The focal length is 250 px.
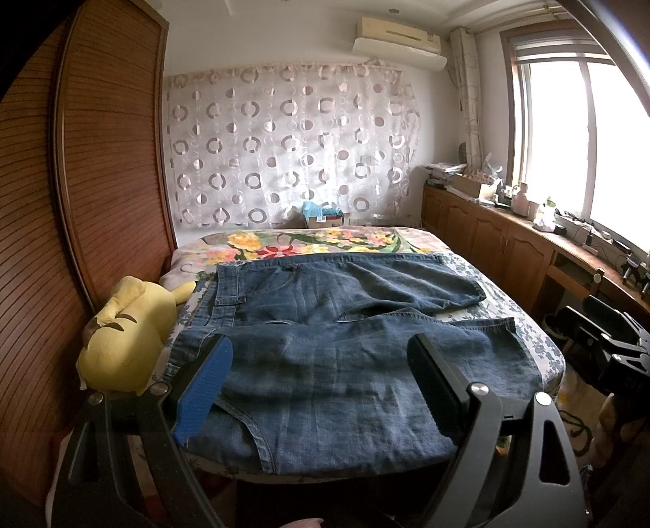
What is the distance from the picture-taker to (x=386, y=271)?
0.513 metres

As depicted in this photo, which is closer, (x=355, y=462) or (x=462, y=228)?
(x=355, y=462)

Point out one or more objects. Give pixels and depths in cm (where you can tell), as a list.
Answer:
- bed [540,341]
- pants [325,366]: 27.6 cm
- low wooden cabinet [487,231]: 147.9 cm
- yellow plush toy [121,345]: 39.9 cm
- bright window [569,138]

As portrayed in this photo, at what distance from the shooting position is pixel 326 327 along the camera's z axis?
33.2cm

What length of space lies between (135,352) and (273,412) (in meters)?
0.416

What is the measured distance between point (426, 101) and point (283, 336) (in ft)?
8.220

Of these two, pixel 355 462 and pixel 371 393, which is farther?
pixel 371 393

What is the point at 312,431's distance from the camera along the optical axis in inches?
8.28

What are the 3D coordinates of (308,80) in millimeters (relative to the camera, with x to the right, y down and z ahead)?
(-88, -1621, 1663)

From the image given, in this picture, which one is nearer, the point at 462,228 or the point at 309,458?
the point at 309,458

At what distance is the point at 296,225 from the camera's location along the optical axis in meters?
2.231

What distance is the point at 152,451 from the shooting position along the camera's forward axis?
42 millimetres

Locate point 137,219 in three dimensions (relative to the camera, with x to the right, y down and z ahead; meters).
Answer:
(-0.775, -0.227, 0.851)

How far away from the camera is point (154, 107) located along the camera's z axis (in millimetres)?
841

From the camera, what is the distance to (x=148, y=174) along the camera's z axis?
913mm

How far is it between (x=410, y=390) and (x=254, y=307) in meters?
0.273

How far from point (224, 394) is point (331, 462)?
0.134 m

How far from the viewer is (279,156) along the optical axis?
76.75 inches
